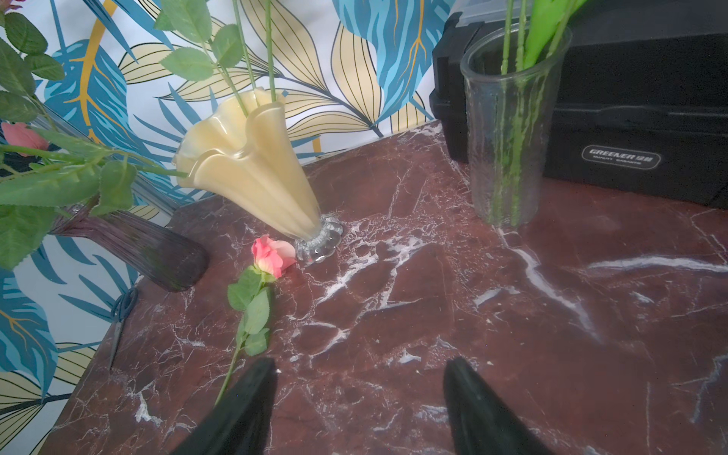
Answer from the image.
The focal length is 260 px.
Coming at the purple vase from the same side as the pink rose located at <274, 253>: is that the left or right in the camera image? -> right
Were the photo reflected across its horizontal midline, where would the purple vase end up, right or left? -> left
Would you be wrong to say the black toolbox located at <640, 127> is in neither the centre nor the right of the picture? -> yes
